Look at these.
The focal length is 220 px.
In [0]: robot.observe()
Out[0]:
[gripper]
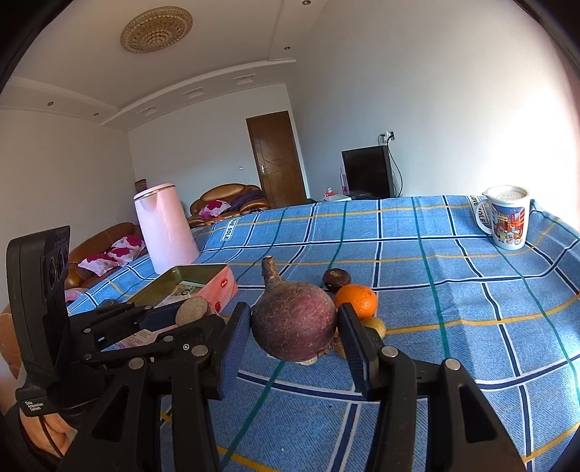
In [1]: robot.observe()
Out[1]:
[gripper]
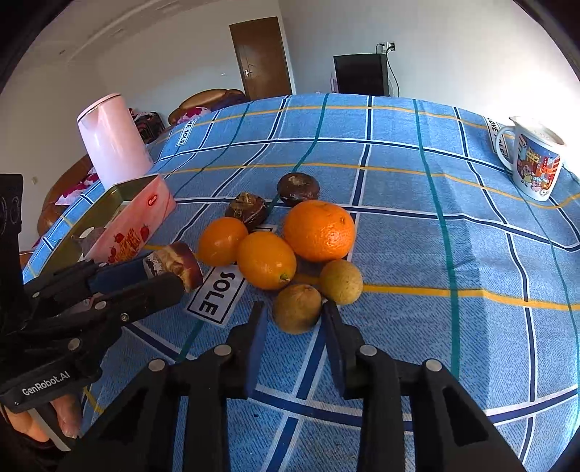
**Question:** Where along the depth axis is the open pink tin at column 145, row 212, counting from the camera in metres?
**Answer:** 0.205

